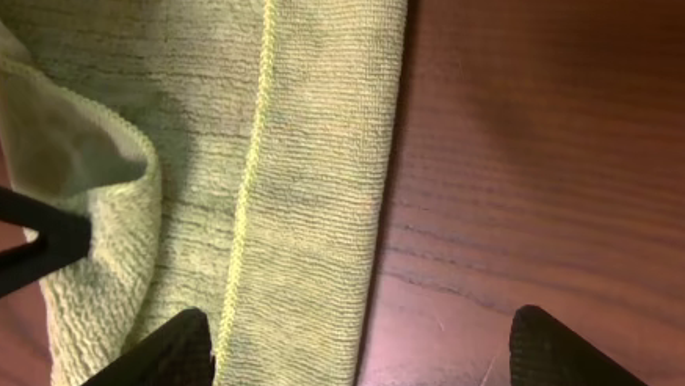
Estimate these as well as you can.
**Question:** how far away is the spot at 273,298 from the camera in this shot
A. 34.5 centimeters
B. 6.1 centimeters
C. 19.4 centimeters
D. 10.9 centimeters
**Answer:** C

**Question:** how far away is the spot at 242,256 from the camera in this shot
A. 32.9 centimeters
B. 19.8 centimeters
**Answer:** B

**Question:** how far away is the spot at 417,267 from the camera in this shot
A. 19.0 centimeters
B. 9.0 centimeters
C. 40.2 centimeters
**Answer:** A

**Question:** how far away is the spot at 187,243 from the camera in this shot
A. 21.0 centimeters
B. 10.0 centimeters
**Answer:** A

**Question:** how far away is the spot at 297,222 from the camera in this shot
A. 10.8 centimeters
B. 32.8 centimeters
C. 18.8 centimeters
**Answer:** C

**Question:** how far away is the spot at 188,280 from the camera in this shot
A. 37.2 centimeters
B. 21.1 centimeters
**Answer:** B

